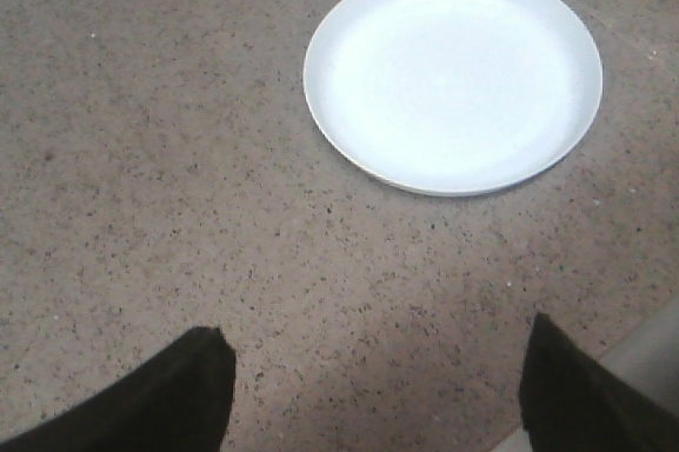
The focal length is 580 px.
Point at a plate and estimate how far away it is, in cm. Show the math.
Position in the image: (453, 88)
Edges: (304, 88), (601, 88)
Apparent span = 601 − 304 = 297 px
Actual span ≈ 18.0 cm
Depth = focal length × actual span / apparent span = 580 × 18.0 / 297 = 35.2 cm
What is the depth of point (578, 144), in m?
0.355
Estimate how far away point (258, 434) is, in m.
0.285
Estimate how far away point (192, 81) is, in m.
0.389
